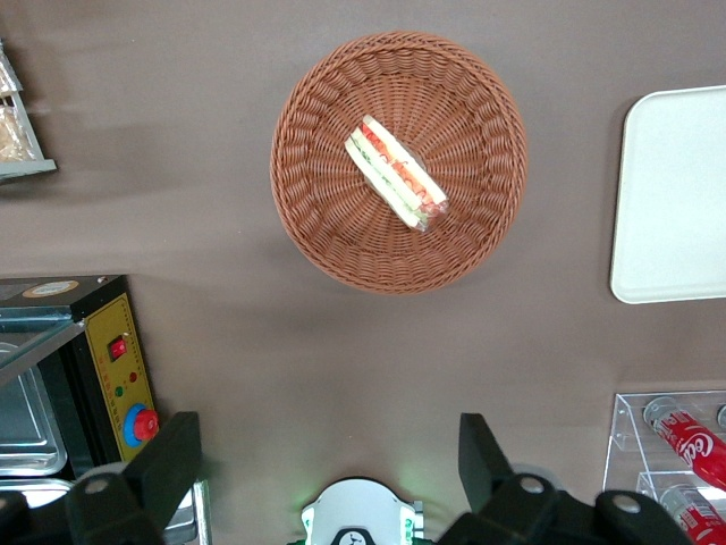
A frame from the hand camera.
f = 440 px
Query: What's the distance to the spot at pixel (452, 441) from the camera position?
Result: 685 mm
Query: Which has more distance from the camera: the cream tray @ (675, 192) or the spot at pixel (393, 174)?
Result: The cream tray @ (675, 192)
Query: Judging from the image, how far is the reddish-brown woven basket @ (306, 216) from the sandwich @ (396, 174)?
Result: 137 mm
Query: how far between the spot at pixel (447, 161) and the cream tray @ (675, 192)
Result: 290 mm
Query: Does the reddish-brown woven basket @ (306, 216) lie beyond 340 mm of the camera?
Result: Yes
Query: closer one? the sandwich @ (396, 174) / the spot at pixel (534, 245)
Result: The sandwich @ (396, 174)
